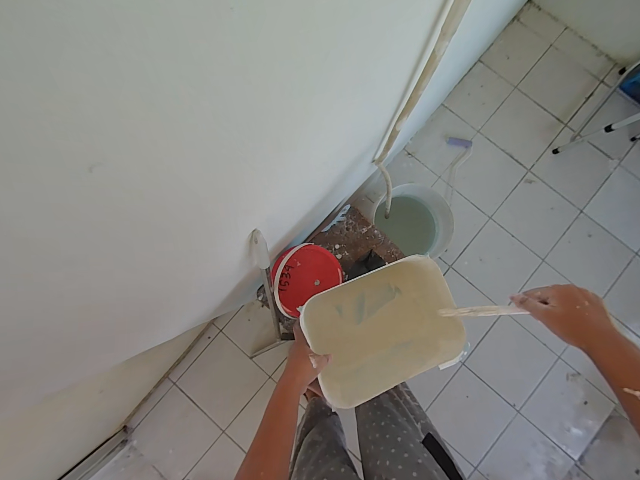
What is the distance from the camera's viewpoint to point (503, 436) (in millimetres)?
1204

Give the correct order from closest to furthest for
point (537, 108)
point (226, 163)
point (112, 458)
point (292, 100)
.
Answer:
point (226, 163)
point (292, 100)
point (112, 458)
point (537, 108)

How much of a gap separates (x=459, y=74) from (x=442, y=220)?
34.20 inches

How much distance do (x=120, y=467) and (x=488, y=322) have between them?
179.6 cm

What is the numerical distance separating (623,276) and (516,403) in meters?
0.803

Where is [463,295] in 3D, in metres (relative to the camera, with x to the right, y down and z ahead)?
(0.681, 0.261, 1.289)

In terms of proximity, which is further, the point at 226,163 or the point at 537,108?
the point at 537,108

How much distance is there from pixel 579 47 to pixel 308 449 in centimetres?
224.3

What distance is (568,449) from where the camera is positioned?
1213 mm

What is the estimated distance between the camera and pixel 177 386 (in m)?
1.259

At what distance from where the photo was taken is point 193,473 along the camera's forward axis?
4.041 ft

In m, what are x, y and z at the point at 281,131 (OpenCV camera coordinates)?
(-0.097, -0.276, 0.688)

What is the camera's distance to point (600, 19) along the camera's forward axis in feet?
4.517

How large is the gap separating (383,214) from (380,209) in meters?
0.027

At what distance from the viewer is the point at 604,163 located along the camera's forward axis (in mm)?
1342

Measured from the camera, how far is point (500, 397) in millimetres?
1225

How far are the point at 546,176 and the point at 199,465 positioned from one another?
2.130 m

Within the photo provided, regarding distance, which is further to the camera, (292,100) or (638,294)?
(638,294)

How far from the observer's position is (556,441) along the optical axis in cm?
121.3

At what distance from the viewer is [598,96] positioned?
1387 mm

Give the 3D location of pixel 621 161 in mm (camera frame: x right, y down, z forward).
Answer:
(1510, -392, 1358)

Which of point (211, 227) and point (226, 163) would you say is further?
point (226, 163)

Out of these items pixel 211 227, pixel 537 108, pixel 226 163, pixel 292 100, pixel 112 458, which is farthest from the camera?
pixel 537 108
